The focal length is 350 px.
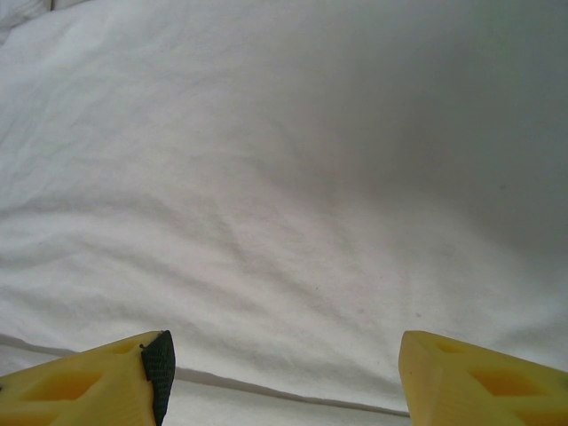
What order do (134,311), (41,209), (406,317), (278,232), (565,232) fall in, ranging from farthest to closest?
(41,209)
(134,311)
(278,232)
(406,317)
(565,232)

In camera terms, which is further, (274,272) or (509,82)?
(274,272)

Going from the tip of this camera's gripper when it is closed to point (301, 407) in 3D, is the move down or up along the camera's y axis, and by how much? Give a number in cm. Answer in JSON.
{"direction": "down", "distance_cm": 5.5}

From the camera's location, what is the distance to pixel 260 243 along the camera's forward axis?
17.2 cm

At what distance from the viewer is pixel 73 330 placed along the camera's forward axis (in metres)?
0.233

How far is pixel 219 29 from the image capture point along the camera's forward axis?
0.181 m

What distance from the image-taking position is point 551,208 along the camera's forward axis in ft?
0.401

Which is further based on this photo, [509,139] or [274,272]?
[274,272]

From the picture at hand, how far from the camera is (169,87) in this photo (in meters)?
0.196

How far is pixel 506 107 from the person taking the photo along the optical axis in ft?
0.418

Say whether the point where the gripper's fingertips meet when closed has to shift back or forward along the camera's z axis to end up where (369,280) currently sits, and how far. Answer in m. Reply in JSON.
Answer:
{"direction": "forward", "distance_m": 0.056}

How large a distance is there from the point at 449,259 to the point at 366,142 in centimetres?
5.8

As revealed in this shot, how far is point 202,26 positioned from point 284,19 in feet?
0.161

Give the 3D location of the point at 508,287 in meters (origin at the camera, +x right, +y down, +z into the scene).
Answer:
(0.083, 0.026, 0.128)

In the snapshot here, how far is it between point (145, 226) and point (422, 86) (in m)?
0.162

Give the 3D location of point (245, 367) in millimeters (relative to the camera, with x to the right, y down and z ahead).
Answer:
(-20, 76, 176)

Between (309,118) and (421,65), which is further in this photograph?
(309,118)

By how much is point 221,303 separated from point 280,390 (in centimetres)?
5.2

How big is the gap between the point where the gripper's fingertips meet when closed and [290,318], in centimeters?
7.3

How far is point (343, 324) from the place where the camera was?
15.4cm

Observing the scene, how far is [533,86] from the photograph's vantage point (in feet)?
0.407

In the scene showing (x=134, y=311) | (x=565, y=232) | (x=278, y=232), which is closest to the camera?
(x=565, y=232)

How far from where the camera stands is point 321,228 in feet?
0.519

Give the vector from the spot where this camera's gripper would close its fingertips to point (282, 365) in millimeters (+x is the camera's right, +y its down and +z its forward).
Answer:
(-1, 36, 74)

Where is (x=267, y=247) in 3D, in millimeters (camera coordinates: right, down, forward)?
(-8, 15, 170)

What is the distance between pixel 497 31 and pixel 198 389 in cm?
21.4
